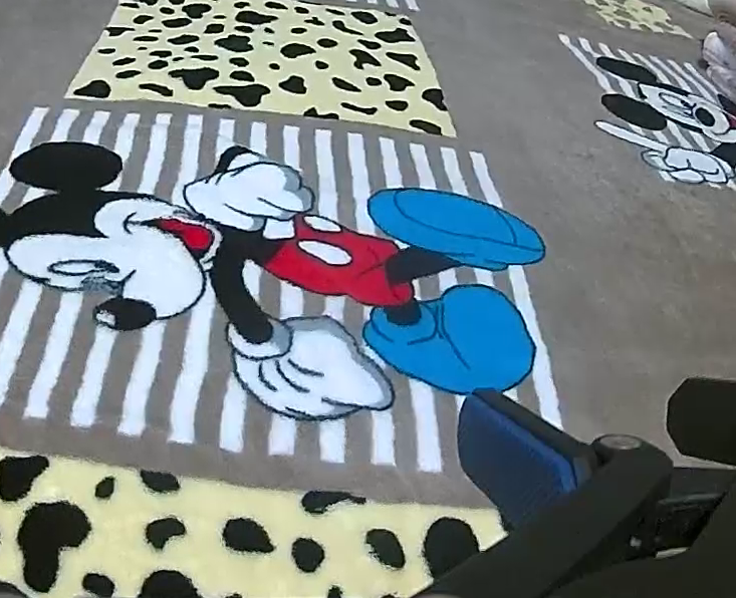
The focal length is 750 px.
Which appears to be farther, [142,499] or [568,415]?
[568,415]

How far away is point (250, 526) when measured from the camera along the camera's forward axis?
30.3 centimetres

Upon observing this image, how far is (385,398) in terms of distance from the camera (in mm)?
367

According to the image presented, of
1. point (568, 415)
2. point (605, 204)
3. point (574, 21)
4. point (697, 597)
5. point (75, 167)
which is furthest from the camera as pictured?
point (574, 21)

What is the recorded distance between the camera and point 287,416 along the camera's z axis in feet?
1.140

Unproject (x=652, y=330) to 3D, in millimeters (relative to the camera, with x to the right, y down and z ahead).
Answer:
(178, 22, 442)

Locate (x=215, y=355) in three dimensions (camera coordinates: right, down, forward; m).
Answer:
(-0.075, 0.029, 0.366)

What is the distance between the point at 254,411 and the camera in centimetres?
34.6

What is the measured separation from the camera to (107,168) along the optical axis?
1.539 feet

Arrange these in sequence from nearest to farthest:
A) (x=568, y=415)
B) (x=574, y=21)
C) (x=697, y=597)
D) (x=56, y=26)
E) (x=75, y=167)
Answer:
(x=697, y=597)
(x=568, y=415)
(x=75, y=167)
(x=56, y=26)
(x=574, y=21)

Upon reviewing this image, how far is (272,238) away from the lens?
441 mm

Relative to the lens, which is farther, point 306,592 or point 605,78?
point 605,78

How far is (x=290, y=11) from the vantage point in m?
0.724

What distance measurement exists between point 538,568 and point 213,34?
67.1 cm

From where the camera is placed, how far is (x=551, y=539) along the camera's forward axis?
7.9 centimetres

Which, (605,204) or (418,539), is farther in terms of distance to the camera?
(605,204)

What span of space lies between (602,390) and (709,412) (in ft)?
0.615

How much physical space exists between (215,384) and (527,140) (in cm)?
35.7

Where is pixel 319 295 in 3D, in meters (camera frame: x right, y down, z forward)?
(-0.026, -0.002, 0.413)

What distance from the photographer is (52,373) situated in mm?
336

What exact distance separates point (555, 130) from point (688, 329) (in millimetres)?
235

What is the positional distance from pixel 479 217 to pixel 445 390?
158 millimetres

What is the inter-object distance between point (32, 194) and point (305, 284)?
18.4 cm
